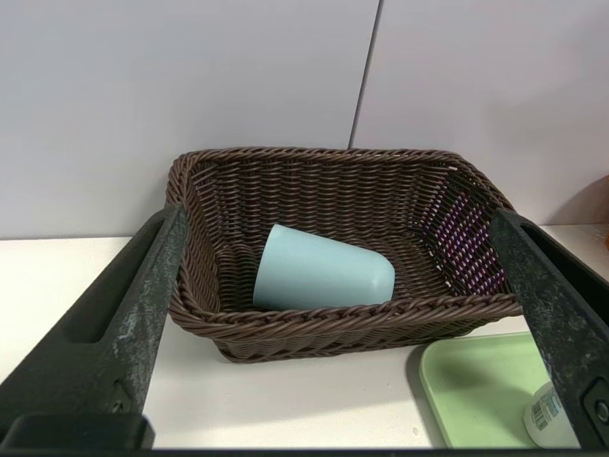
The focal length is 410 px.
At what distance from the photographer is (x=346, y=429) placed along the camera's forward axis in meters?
0.301

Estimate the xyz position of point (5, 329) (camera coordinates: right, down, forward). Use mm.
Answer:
(-245, 82, 332)

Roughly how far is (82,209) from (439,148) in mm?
365

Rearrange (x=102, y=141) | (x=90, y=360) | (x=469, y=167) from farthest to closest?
1. (x=469, y=167)
2. (x=102, y=141)
3. (x=90, y=360)

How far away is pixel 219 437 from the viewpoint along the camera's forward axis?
287mm

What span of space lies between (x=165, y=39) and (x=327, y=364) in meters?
0.288

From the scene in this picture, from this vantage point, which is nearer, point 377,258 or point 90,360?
point 90,360

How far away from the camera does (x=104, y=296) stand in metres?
0.083

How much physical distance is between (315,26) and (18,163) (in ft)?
0.924

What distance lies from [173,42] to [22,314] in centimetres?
25.9

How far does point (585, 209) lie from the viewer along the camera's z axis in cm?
53.3

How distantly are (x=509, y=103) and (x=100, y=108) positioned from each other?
379 millimetres

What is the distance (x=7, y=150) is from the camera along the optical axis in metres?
0.347

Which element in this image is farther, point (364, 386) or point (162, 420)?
point (364, 386)

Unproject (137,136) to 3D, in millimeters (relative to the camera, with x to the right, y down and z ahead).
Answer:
(-147, -81, 360)

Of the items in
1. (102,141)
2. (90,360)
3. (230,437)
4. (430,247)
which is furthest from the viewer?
(430,247)

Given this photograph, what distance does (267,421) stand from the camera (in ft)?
0.981

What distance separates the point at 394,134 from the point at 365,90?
0.060 metres

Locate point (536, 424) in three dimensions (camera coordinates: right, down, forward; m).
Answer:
(0.174, 0.147, 0.301)

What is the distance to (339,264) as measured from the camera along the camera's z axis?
12.43 inches

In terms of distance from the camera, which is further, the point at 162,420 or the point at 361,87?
the point at 361,87

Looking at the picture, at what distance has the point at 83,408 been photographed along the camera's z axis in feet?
0.201

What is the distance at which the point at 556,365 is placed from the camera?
0.089m
